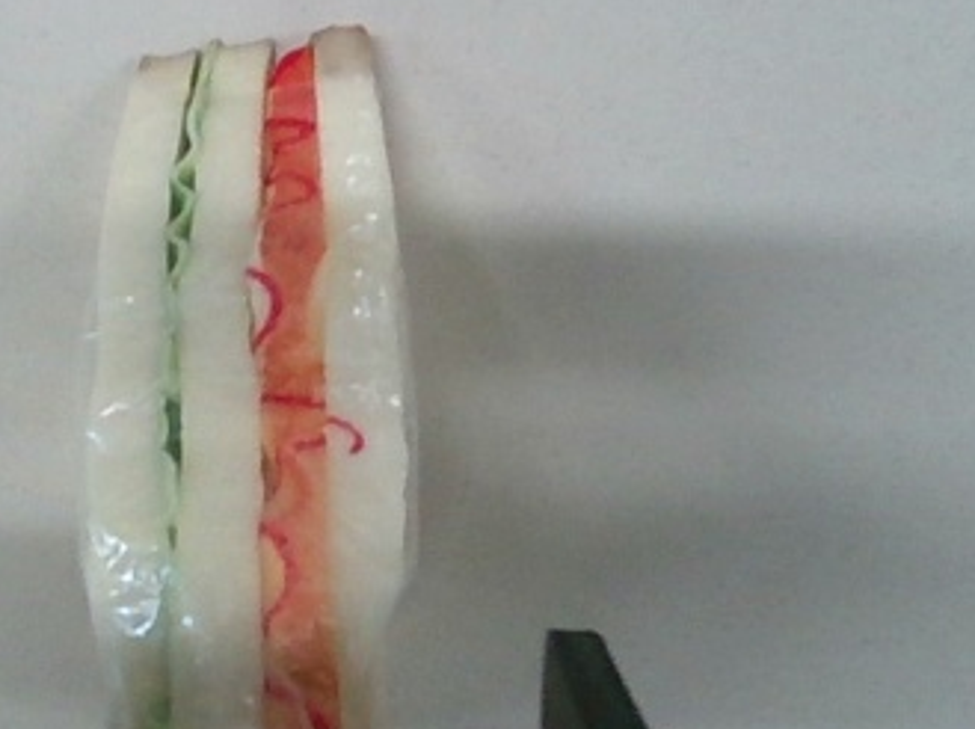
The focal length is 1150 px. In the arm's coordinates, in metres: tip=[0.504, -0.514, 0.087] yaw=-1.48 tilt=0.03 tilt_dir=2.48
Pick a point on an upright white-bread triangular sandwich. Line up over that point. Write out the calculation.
Upright white-bread triangular sandwich: at (256, 481)
Where the gripper would land: (247, 648)
Offset right in the image ≈ 0.001 m
Offset up in the image ≈ 0.022 m
Image right, in the arm's axes = (cos(yaw), sin(yaw)) = (cos(-1.48), sin(-1.48)) = (0.091, -0.996)
Image up, in the arm's axes = (-sin(yaw), cos(yaw)) = (0.996, 0.091)
Move = offset right * image right + offset up * image up = 0.001 * (0.091, -0.996) + 0.022 * (0.996, 0.091) = (0.022, 0.001) m
New position = tip + move = (0.504, -0.514) + (0.022, 0.001) = (0.526, -0.513) m
Distance to move = sqrt(0.022^2 + 0.001^2) = 0.022 m
Already lined up (within 0.02 m)? 0.022 >= 0.02, so no
